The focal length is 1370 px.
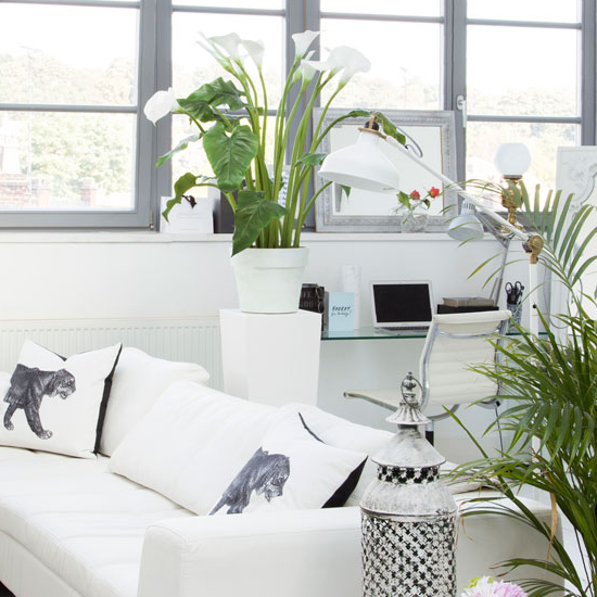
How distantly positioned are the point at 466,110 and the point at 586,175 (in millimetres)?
760

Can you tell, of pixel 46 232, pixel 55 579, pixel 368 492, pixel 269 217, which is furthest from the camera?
pixel 46 232

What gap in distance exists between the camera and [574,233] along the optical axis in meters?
3.42

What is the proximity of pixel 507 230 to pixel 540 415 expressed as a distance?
0.88m

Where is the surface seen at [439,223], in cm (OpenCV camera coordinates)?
(65, -35, 643)

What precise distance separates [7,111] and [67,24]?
0.46 m

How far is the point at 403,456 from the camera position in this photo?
2841 millimetres

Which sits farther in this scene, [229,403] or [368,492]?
[229,403]

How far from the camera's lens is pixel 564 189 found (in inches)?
243

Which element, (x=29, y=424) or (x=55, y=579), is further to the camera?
(x=29, y=424)

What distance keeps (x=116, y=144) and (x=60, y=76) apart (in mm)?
379

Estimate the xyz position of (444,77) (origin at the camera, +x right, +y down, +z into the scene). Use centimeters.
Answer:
(68, -103, 658)

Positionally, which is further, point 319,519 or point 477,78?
point 477,78

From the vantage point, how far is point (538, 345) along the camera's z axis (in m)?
3.01

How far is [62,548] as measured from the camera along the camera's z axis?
11.9ft

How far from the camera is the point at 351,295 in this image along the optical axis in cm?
604

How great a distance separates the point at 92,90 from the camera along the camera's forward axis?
5960 millimetres

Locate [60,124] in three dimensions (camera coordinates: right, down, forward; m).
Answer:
(-1.03, -0.75, 5.92)

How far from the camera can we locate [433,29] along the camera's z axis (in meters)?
6.57

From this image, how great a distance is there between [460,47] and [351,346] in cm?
152

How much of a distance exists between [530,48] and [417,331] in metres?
1.60

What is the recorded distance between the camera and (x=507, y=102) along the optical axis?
671 cm

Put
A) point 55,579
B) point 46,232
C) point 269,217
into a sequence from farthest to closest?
point 46,232 → point 269,217 → point 55,579
